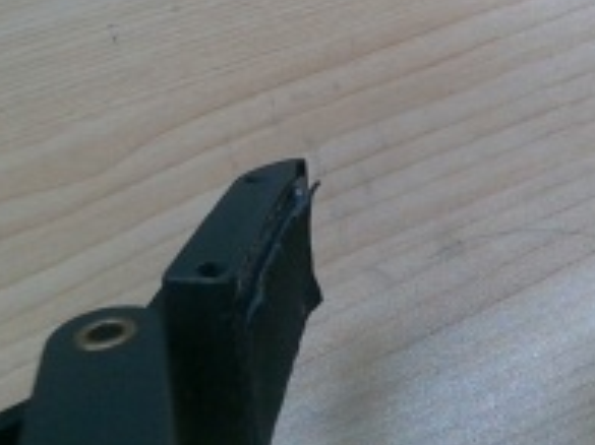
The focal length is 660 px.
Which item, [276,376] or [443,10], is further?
[443,10]

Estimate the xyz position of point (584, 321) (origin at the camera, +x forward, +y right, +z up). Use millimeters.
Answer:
(125, 56, -20)

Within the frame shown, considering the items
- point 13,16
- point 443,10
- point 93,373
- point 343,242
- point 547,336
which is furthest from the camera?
point 13,16

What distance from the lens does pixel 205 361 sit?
0.075 m

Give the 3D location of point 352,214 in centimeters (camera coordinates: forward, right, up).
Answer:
(14.8, 1.3, 0.2)

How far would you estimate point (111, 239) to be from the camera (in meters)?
0.159

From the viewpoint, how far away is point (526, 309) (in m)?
0.128

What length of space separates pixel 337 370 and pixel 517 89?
0.079m

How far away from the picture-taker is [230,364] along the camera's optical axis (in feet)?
0.243

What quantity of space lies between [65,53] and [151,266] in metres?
0.076

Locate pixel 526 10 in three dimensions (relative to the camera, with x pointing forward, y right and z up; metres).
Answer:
(0.166, 0.061, 0.057)

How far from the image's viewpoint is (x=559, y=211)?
13.6cm

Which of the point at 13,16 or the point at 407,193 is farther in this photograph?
the point at 13,16

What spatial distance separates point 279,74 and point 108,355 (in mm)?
116

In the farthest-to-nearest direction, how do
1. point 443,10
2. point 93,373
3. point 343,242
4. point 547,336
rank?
point 443,10 > point 343,242 > point 547,336 > point 93,373

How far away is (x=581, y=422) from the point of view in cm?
11.6

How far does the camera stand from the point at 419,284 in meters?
0.136

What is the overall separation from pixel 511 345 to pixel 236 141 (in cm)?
8.1

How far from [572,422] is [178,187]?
0.100 m

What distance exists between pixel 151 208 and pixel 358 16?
7.4cm

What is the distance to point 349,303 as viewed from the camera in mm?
138

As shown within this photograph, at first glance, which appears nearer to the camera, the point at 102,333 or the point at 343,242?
the point at 102,333

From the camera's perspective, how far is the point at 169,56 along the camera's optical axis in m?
0.184
